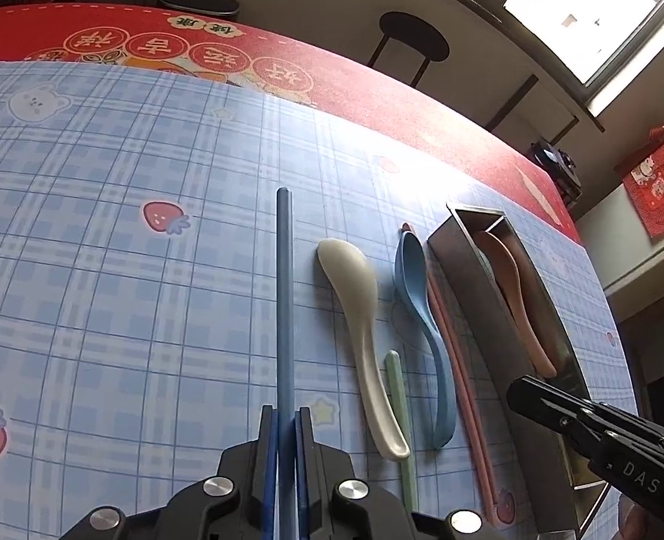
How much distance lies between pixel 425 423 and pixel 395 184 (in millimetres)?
215

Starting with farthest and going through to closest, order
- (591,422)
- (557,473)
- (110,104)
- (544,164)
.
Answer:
1. (544,164)
2. (110,104)
3. (557,473)
4. (591,422)

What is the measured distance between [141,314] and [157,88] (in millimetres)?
221

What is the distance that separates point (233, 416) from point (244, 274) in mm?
82

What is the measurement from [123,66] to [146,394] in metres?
0.307

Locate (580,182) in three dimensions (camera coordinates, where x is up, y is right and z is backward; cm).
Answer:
(52.3, 136.5, -164.0)

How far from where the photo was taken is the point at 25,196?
166 millimetres

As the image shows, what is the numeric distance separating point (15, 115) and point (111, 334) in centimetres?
21.6

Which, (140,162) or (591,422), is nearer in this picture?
(591,422)

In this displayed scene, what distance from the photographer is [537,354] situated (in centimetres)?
28.2

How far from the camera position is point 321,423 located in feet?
0.592

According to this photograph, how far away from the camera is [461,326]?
27.4 cm

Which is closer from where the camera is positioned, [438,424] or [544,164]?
[438,424]

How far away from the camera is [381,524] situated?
2.42 inches

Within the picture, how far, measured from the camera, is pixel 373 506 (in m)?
0.068

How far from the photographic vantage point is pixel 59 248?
0.529 ft

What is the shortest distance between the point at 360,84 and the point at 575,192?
1.138 m

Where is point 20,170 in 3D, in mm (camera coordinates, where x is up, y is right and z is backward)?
(76, -199, -172)

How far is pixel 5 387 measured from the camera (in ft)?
0.369

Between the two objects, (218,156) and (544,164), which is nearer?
(218,156)

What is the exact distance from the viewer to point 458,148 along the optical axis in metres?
0.478

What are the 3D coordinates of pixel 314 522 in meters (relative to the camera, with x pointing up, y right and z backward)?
(-0.054, -0.002, -0.066)

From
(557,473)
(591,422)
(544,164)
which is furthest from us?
(544,164)
